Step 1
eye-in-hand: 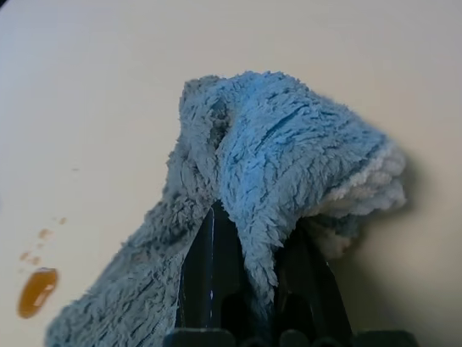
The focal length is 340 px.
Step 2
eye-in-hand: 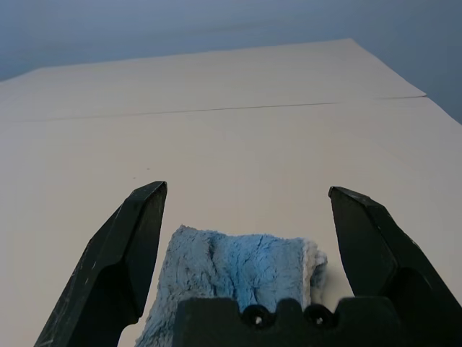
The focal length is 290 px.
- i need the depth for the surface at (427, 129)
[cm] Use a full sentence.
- The image puts the surface at (427, 129) at a depth of 33.7 centimeters.
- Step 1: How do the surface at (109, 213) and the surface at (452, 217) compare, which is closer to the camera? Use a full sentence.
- Measured from the camera, the closer of the surface at (109, 213) and the surface at (452, 217) is the surface at (452, 217).
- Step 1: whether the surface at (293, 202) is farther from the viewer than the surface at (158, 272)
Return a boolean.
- False
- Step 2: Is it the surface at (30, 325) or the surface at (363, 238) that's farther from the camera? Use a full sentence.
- Comparing the surface at (30, 325) with the surface at (363, 238), the object at greater depth is the surface at (30, 325).
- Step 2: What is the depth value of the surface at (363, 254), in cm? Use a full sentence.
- The surface at (363, 254) lies at roughly 9.5 centimeters from the camera.
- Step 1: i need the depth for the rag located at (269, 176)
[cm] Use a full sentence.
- By my estimate, the rag located at (269, 176) is 9.5 centimeters from the camera.
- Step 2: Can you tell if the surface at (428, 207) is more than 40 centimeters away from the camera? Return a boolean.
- False
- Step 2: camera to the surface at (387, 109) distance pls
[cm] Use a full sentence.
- The surface at (387, 109) lies at roughly 38.8 centimeters from the camera.
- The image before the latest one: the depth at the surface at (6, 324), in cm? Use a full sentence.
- From where the picture was taken, the surface at (6, 324) is about 19.4 centimeters away.
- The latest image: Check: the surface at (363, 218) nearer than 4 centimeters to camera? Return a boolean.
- False
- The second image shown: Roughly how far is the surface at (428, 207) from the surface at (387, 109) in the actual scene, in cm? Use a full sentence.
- The distance of the surface at (428, 207) from the surface at (387, 109) is about 19.6 centimeters.
